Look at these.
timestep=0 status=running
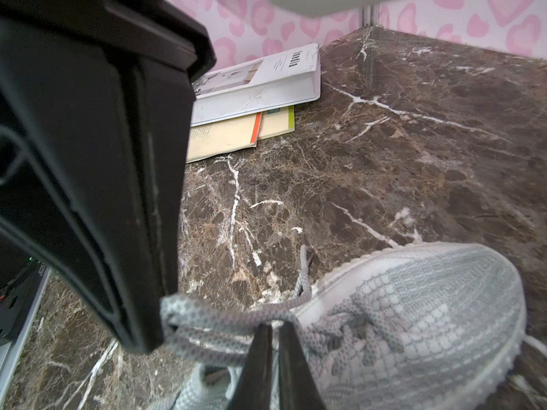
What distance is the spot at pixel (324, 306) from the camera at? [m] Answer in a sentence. The depth is 0.156 meters.
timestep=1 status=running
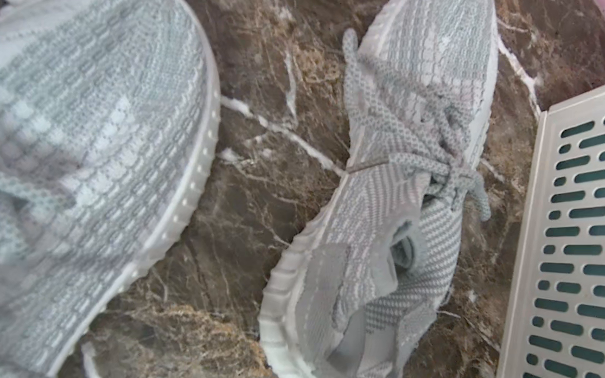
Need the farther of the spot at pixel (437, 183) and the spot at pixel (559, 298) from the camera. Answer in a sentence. The spot at pixel (559, 298) lies farther out.
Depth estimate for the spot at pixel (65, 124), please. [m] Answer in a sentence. Its depth is about 0.161 meters.
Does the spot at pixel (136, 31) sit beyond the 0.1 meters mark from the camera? yes
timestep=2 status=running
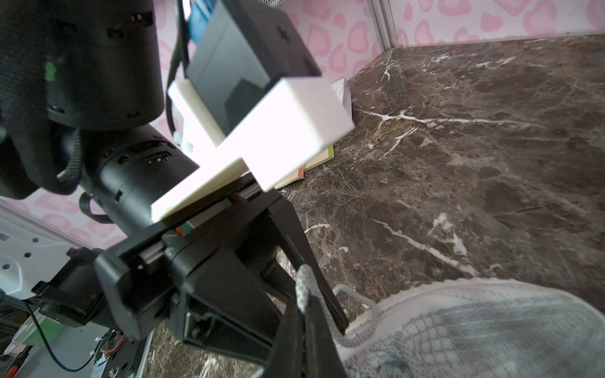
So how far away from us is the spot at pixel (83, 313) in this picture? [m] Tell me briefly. 0.300 meters from the camera.
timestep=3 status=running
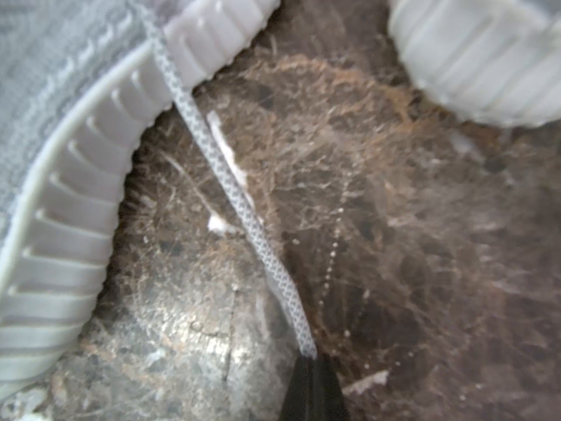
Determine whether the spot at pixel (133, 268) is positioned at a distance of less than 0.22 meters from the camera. yes
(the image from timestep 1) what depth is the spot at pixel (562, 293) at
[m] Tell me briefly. Somewhere near 0.209 meters.
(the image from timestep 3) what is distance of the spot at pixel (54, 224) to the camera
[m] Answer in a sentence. That's 0.086 meters.
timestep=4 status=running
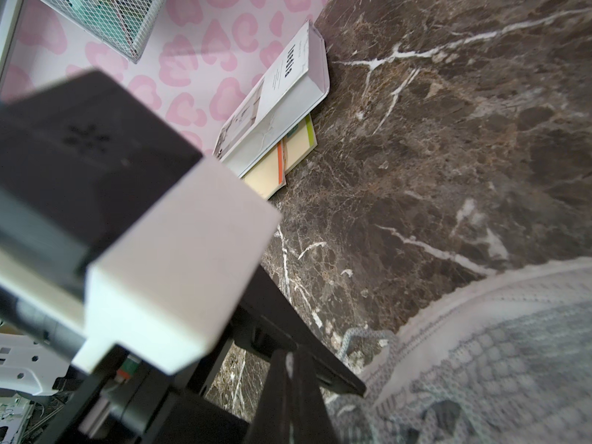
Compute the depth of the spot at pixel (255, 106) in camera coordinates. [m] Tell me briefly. Close to 0.418 meters.
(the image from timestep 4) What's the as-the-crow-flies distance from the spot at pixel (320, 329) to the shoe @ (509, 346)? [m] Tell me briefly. Roughly 0.142 meters in a straight line.
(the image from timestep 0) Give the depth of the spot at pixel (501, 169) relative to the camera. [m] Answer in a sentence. It's 0.221 meters away.
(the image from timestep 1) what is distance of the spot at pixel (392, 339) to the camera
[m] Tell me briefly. 0.159 meters, roughly.
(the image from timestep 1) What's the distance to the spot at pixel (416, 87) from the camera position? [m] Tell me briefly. 0.182 meters from the camera.
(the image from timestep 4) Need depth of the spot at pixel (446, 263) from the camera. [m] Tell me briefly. About 0.177 meters.
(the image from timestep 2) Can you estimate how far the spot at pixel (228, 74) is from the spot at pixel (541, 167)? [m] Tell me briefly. Roughly 0.271 meters.
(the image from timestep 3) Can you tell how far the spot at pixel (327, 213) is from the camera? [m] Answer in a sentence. I'd estimate 0.103 meters.
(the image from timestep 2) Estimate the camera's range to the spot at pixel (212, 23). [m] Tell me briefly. Roughly 0.067 meters from the viewpoint.
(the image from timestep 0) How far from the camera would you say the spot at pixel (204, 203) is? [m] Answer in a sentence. I'd say 0.313 meters.
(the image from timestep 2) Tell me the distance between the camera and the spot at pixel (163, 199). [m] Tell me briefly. Depth: 0.100 meters.
